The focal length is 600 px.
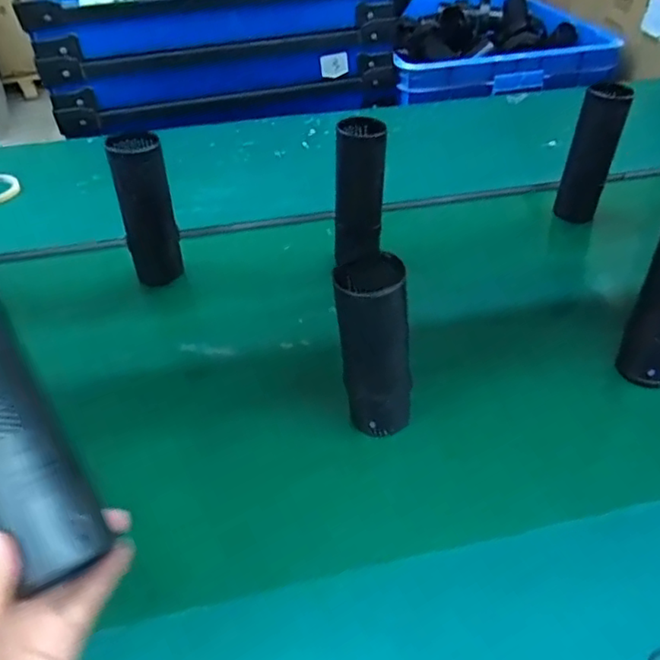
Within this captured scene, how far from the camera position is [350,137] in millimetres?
624

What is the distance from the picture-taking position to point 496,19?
1.417m

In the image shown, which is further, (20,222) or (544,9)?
(544,9)

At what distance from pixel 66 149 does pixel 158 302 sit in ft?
1.117

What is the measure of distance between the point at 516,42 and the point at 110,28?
0.823 m

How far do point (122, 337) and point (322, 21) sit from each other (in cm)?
67.1

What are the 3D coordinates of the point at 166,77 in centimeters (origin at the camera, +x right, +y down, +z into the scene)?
(-28.3, -44.1, 108.6)

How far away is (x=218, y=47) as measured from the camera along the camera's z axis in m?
1.077

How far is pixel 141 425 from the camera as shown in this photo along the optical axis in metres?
0.624

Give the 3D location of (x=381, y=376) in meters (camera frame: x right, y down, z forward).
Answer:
(0.042, 0.037, 0.483)

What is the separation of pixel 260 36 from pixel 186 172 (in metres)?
0.332

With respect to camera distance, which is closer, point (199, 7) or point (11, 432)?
point (11, 432)

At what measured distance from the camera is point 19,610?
0.323 meters

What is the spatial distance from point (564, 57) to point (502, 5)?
369mm

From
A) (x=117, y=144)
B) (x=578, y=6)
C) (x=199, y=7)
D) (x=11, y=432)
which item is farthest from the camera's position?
(x=578, y=6)

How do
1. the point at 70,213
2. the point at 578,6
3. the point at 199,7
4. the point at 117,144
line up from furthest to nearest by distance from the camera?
1. the point at 578,6
2. the point at 199,7
3. the point at 70,213
4. the point at 117,144

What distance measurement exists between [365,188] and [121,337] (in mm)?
345

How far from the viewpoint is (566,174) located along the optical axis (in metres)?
0.781

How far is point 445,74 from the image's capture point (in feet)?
3.709

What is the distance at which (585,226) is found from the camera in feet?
2.580

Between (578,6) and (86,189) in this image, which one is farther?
(578,6)

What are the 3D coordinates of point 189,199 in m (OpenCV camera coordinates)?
(-0.198, -0.185, 0.876)

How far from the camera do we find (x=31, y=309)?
74.4 centimetres
